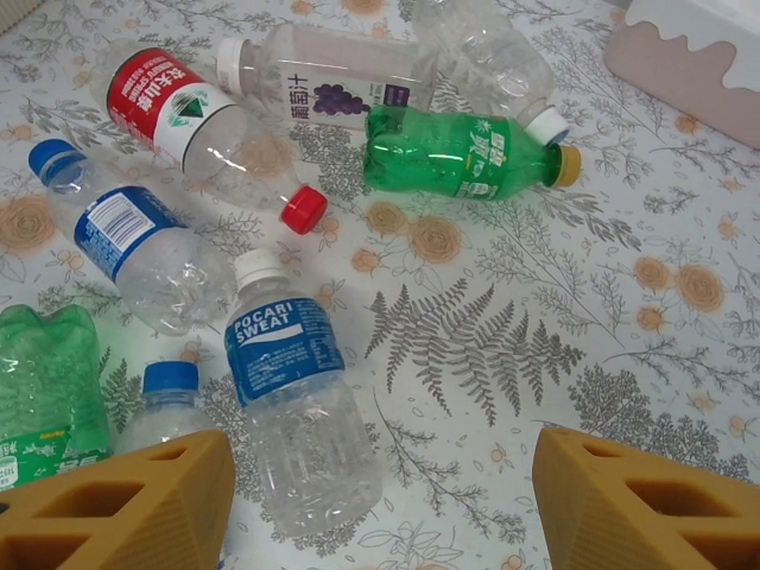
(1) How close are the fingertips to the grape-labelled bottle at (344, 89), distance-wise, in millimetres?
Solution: 303 mm.
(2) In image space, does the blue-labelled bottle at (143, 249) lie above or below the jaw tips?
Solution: Above.
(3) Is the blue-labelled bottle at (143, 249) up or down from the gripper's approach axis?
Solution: Down.
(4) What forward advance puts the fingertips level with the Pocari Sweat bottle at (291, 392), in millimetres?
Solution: 136 mm.
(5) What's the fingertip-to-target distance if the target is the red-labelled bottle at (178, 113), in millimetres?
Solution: 280 mm.
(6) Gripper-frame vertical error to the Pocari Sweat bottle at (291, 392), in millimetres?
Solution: Down 96 mm.
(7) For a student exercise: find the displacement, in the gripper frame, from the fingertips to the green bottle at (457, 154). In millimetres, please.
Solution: Right 51 mm, up 10 mm, forward 255 mm.
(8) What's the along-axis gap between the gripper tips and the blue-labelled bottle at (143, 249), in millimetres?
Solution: 183 mm.
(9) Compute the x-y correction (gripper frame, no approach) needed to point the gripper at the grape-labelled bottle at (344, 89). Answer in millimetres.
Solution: Left 27 mm, up 49 mm.
